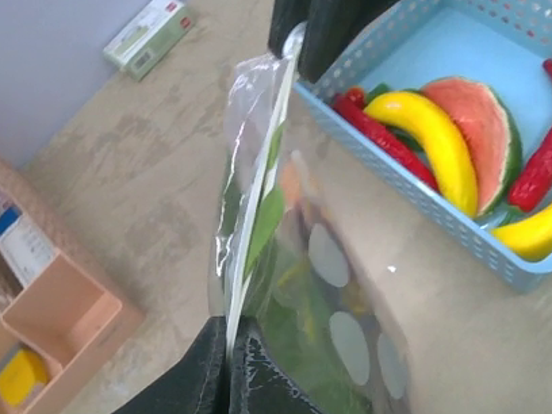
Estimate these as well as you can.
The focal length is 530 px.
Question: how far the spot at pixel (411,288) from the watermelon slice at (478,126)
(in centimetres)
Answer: 15.4

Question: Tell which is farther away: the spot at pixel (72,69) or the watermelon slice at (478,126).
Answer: spot at pixel (72,69)

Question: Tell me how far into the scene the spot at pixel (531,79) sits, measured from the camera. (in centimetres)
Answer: 50.6

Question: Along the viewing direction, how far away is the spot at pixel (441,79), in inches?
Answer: 20.0

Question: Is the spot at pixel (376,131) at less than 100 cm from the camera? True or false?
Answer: True.

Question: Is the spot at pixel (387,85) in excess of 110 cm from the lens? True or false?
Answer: False.

